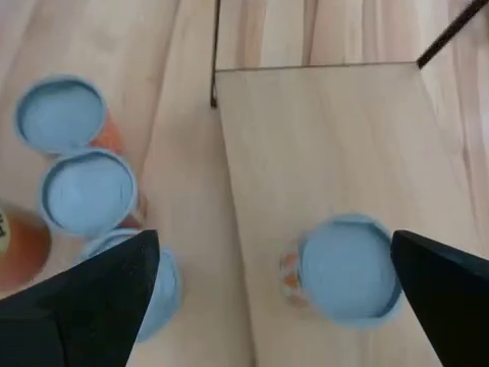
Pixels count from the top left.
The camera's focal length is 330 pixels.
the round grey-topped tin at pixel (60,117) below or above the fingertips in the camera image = Above.
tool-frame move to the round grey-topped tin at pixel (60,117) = Left 6.0 inches / up 0.7 inches / forward 6.0 inches.
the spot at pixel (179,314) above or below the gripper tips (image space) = Below.
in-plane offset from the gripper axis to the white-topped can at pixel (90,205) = Left 4.8 inches / down 1.5 inches.
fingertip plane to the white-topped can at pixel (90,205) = 4.5 inches.
